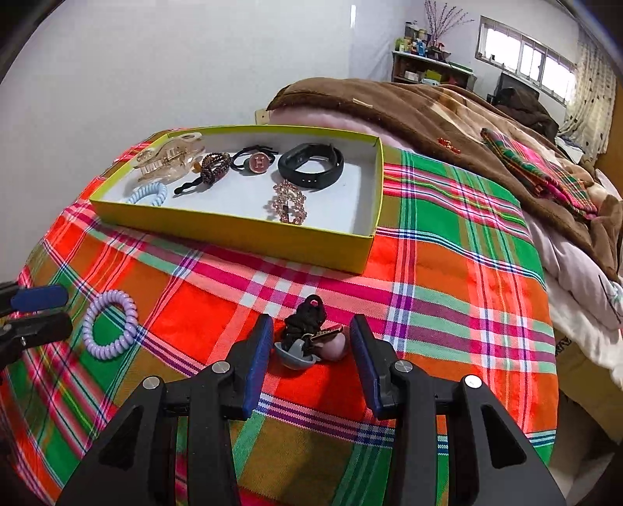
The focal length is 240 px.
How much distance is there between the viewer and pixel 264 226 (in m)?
0.133

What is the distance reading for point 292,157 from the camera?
0.209 m

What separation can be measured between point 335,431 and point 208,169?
0.228 m

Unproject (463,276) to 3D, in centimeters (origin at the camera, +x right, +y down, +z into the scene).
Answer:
(10.8, 1.1, 14.4)

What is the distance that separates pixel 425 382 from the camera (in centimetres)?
6.7

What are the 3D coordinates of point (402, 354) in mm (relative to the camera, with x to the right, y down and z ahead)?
(48, 49, 113)

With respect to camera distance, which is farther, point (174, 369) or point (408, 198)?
point (408, 198)

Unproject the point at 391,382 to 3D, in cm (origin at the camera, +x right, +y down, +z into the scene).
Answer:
(2.9, 4.2, 7.3)

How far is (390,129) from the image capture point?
0.349m

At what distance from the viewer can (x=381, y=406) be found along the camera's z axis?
0.064 meters

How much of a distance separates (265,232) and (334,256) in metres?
0.042

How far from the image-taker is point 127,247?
0.162 meters

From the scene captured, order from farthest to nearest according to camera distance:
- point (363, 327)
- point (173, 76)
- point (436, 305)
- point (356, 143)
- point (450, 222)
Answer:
point (173, 76)
point (356, 143)
point (450, 222)
point (436, 305)
point (363, 327)

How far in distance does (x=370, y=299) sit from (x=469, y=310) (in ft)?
0.225

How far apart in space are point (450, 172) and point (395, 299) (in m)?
0.203

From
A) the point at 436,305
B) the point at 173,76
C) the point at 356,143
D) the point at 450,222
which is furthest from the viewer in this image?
the point at 173,76

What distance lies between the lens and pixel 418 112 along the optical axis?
15.91 inches

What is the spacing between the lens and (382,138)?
35.1 centimetres

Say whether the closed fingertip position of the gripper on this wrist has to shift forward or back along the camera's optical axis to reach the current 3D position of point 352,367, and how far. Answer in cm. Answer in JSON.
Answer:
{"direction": "back", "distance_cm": 1.8}

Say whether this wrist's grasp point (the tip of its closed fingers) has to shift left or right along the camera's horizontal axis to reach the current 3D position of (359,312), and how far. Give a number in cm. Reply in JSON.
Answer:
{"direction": "right", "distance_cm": 2.6}

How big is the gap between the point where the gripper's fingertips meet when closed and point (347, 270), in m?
0.041

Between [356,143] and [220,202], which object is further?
[356,143]

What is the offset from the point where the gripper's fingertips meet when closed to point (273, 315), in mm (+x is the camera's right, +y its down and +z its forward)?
(-22, -6, 1)

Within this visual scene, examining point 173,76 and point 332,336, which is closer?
point 332,336

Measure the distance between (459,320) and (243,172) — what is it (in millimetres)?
224

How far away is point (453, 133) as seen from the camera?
0.410 metres

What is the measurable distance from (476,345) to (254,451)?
0.442 ft
